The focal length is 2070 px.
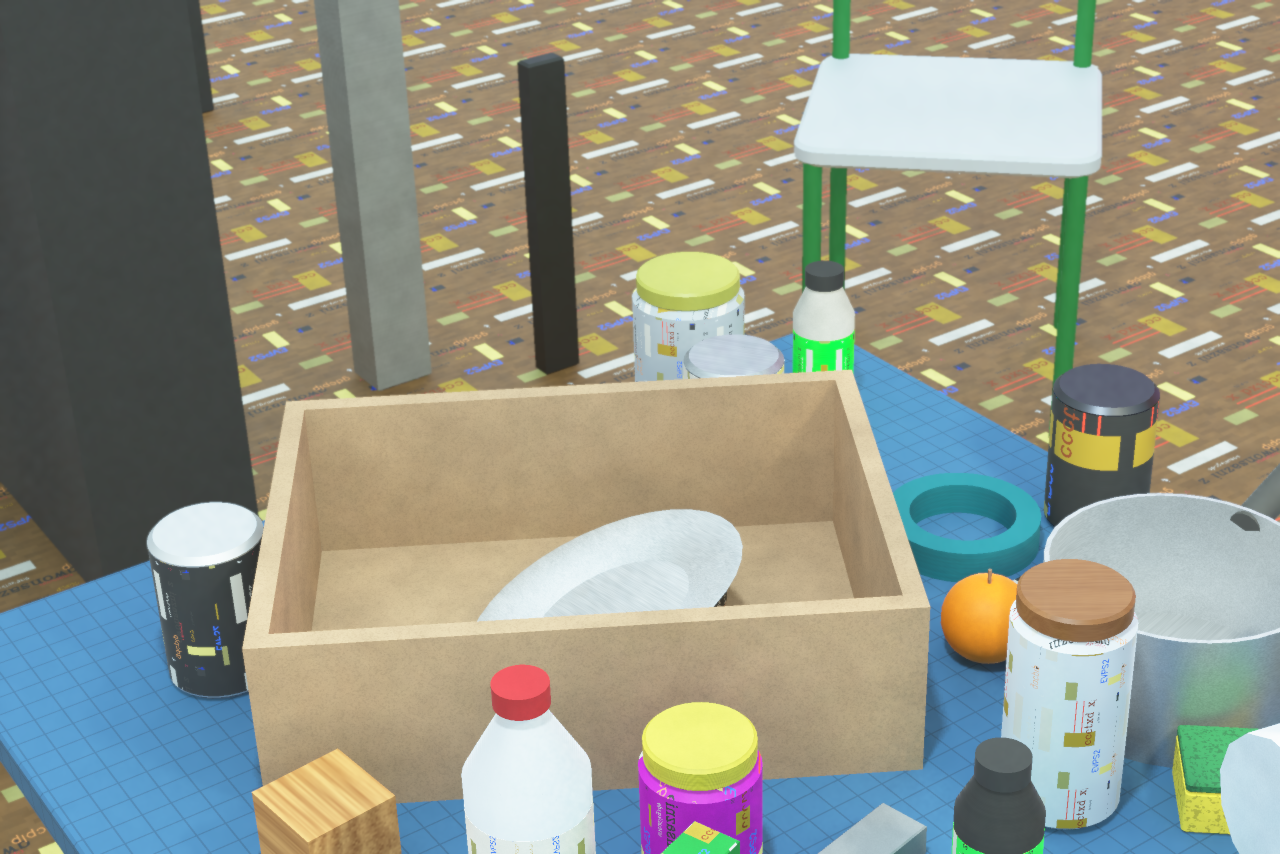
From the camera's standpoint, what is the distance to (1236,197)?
12.921 feet

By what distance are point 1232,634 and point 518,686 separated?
22.21 inches

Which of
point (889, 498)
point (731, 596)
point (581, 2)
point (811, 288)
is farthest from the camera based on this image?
point (581, 2)

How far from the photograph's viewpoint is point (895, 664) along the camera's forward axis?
4.037ft

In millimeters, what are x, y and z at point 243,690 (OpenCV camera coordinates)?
(-259, 172, 1352)

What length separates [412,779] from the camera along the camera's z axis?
49.18 inches

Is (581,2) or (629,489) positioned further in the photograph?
(581,2)

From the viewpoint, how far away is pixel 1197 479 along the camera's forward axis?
304.3 cm

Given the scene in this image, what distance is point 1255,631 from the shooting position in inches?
53.83

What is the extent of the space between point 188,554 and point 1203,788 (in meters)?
0.63

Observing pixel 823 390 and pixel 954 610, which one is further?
pixel 823 390

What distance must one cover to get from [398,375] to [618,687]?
218.3 cm

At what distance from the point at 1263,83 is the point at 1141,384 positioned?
324.4 cm

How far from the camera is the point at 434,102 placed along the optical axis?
14.819 feet

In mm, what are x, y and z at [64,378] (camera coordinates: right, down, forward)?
(-736, -62, 2653)

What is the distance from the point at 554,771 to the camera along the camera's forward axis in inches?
41.34

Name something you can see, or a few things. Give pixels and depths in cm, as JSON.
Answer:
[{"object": "bottle", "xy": [527, 775], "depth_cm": 104.5}]

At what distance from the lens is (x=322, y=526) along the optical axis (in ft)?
4.90
